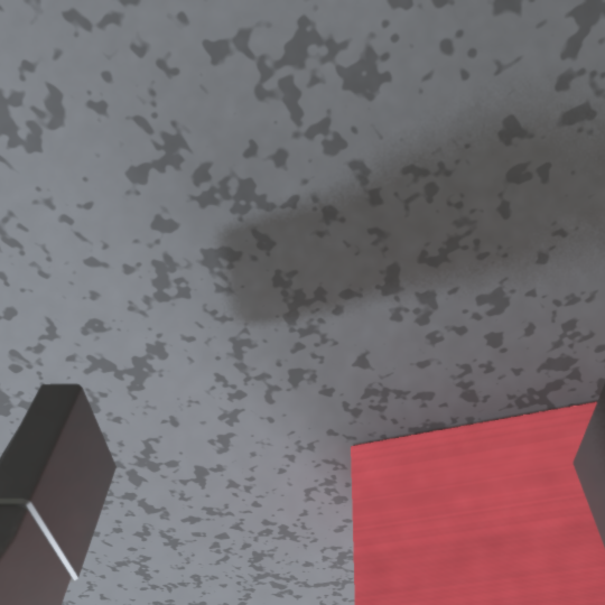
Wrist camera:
The range from the camera to pixel x=0, y=45 is 10.4 cm.
The off-center distance of the box located at x=498, y=510 from the gripper centerline is 4.1 cm right.
The axial distance from the jaws to the box located at x=498, y=510 is 0.9 cm.
The off-center distance of pixel x=493, y=522 from the gripper centerline is 3.9 cm right.
The left/right displacement of pixel x=0, y=45 relative to the tool tip is 6.2 cm left.
